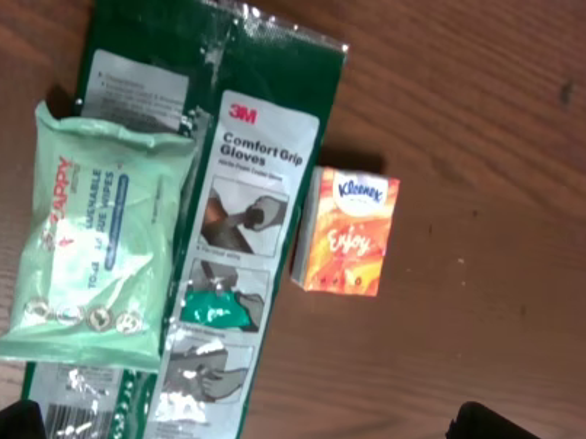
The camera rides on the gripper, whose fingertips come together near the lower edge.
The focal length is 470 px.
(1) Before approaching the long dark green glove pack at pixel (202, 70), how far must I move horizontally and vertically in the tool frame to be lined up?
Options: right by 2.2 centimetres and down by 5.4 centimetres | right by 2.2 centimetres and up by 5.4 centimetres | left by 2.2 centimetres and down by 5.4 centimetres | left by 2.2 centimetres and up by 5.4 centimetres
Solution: left by 2.2 centimetres and up by 5.4 centimetres
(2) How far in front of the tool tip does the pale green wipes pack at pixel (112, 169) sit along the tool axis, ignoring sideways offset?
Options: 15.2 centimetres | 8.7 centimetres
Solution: 15.2 centimetres
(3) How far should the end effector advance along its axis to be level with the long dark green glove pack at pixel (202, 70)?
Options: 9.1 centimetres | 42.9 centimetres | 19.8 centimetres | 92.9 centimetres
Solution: 19.8 centimetres
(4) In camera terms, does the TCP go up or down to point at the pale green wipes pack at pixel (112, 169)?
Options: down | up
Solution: up
